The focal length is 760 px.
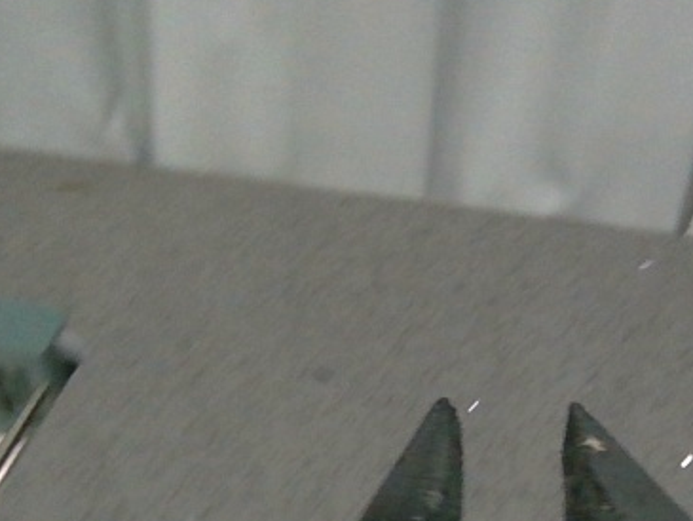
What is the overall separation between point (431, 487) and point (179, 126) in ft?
1.628

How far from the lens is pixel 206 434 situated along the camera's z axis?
42.0 centimetres

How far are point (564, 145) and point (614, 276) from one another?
0.105 meters

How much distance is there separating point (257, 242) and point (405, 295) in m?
0.119

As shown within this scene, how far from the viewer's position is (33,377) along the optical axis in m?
0.454

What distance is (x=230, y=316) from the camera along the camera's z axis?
0.498 m

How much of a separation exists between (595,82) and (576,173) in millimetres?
67

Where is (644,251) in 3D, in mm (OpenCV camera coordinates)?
(228, -7, 559)

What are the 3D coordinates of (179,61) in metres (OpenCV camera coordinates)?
(-0.108, -0.130, 0.518)

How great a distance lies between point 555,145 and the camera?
1.670ft

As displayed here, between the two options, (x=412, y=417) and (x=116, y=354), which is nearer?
(x=412, y=417)

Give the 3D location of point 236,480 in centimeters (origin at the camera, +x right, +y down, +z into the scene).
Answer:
(-5.6, 11.4, 39.6)

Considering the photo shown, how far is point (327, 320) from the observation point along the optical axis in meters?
0.496

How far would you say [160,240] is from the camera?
562mm

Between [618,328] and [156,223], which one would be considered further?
[156,223]

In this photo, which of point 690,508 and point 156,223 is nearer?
point 690,508

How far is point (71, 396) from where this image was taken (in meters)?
0.446

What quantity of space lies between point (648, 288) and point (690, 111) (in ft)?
0.418

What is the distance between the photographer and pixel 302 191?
0.588 meters

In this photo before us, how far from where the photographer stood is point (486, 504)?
382 mm

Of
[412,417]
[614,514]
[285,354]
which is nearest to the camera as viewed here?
[614,514]

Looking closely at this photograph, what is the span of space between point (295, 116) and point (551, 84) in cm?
17.3

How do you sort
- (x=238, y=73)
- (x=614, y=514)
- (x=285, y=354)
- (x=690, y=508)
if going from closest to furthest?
(x=614, y=514), (x=690, y=508), (x=285, y=354), (x=238, y=73)
